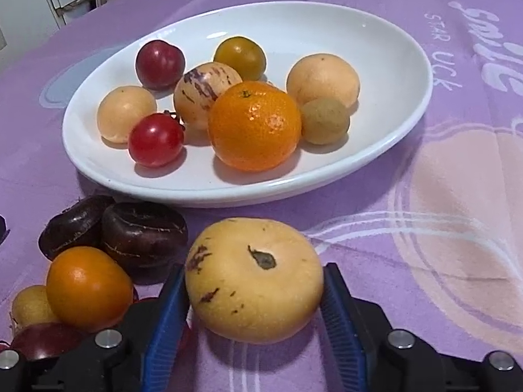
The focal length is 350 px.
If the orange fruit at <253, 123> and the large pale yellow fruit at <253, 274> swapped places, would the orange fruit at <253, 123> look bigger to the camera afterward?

yes

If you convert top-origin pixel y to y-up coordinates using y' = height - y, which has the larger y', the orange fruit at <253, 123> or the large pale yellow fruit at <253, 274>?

the orange fruit

